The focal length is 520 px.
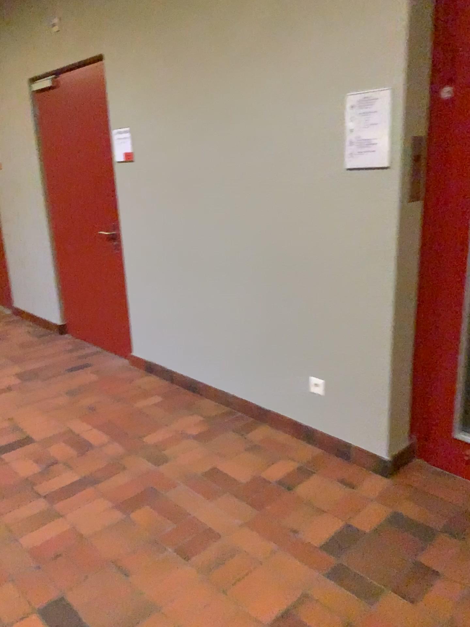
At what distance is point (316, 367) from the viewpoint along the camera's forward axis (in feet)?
8.69

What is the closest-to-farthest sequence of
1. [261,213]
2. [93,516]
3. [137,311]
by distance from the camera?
[93,516]
[261,213]
[137,311]

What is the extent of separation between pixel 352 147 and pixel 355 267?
0.52m

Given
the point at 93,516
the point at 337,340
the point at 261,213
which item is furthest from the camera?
the point at 261,213

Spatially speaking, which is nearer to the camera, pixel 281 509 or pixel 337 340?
pixel 281 509

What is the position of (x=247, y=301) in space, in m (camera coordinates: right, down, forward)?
(0.07, -0.03, 2.92)

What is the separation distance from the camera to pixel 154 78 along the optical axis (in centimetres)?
310

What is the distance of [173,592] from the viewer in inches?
72.0

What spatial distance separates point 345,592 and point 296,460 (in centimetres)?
84

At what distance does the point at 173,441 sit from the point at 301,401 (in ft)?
2.38

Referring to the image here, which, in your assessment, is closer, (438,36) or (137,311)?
(438,36)

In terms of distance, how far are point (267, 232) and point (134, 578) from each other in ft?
5.52

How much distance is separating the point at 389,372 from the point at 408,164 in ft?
2.97

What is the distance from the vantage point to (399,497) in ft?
7.50

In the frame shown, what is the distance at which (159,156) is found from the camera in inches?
127

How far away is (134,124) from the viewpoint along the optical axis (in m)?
3.34

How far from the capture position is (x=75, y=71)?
3740mm

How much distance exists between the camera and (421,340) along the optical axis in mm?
2420

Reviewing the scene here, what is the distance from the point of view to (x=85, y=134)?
3840 mm

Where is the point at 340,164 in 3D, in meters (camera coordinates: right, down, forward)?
(0.47, -0.63, 2.29)

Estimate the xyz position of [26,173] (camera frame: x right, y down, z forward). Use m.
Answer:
(-1.90, -1.22, 4.77)

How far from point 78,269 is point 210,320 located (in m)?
1.73
